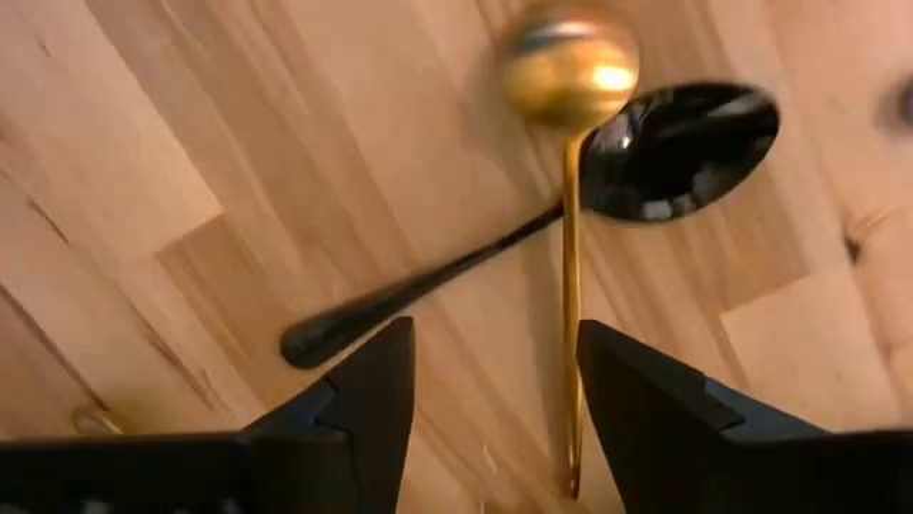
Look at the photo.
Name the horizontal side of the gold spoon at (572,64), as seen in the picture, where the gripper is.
left
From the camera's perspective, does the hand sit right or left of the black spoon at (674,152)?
left
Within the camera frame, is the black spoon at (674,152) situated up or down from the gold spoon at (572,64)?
down
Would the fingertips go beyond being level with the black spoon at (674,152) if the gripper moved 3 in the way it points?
yes
